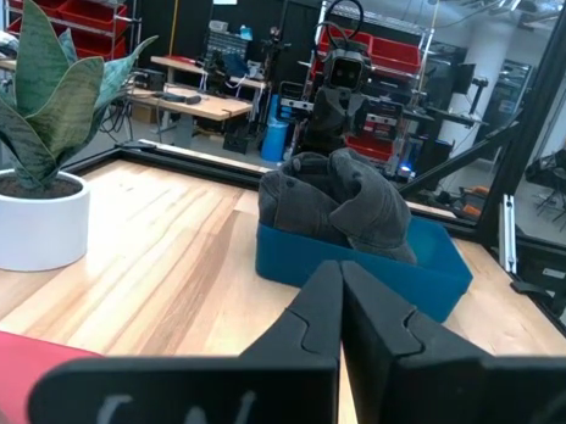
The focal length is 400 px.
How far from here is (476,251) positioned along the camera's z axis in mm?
726

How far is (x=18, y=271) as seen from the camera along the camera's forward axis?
0.399 m

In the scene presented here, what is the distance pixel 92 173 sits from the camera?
26.96 inches

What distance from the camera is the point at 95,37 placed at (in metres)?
4.638

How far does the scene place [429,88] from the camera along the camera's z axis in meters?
4.326

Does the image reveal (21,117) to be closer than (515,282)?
Yes

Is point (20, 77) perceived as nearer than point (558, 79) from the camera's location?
Yes

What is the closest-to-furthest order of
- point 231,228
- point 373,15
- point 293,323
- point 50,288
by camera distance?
point 293,323
point 50,288
point 231,228
point 373,15

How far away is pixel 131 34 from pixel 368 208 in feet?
16.789

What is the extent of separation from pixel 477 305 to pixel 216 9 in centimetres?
504.9

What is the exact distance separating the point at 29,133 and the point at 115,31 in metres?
5.025

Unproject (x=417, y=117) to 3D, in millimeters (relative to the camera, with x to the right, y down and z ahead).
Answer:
(1399, -977, 4012)

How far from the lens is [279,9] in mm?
4636

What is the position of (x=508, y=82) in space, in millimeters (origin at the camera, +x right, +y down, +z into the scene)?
(2635, -1518, 4451)

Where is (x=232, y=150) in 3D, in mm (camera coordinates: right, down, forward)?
(-270, -332, 2156)

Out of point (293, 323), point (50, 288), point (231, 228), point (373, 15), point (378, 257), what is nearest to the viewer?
point (293, 323)

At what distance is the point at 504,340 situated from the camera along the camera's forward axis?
1.513 feet

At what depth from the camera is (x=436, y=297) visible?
444 mm

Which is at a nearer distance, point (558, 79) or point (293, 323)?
point (293, 323)

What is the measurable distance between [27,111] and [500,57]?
520.2 cm

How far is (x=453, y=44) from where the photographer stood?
448.7 cm

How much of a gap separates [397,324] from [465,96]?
4514mm

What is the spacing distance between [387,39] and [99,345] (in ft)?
16.049
